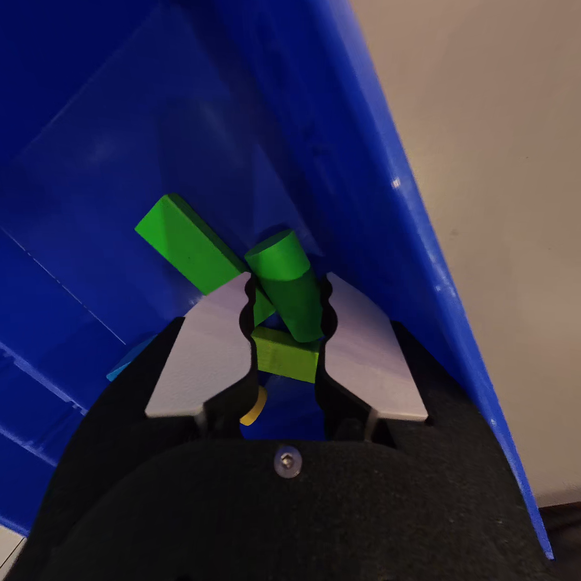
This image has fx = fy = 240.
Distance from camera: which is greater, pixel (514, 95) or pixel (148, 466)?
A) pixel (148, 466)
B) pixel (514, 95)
B) pixel (514, 95)
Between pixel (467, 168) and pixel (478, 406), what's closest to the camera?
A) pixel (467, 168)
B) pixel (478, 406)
B) pixel (478, 406)
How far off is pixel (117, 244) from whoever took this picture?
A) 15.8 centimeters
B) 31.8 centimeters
A) 15.8 centimeters
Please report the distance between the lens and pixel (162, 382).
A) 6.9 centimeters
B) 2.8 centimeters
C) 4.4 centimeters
A) 6.9 centimeters
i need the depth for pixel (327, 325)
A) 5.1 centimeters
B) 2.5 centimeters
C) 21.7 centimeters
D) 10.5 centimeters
D) 10.5 centimeters
